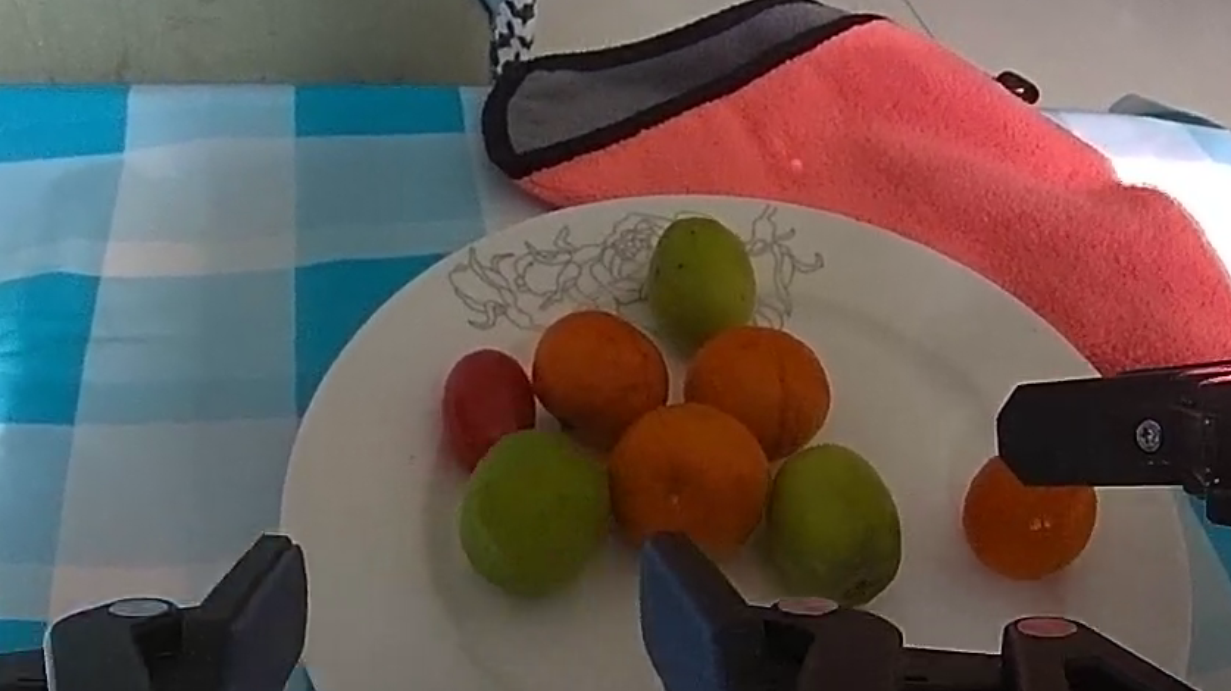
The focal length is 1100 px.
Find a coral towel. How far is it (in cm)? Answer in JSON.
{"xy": [889, 194], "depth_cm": 30.9}
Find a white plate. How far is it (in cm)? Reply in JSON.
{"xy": [959, 308], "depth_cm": 27.7}
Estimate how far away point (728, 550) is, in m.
0.221
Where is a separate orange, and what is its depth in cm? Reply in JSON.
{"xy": [1030, 518], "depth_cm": 21.2}
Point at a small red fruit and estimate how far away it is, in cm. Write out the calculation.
Position in the image: (487, 406)
Edges: (443, 430), (524, 372)
Size in pixels = √((524 − 443)² + (430 − 372)²) = 100 px
Actual size ≈ 2.2 cm
Distance from the camera = focal length × actual size / size in pixels = 1100 × 2.2 / 100 = 24.2 cm
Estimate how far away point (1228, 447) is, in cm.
12.5
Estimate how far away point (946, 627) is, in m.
0.214
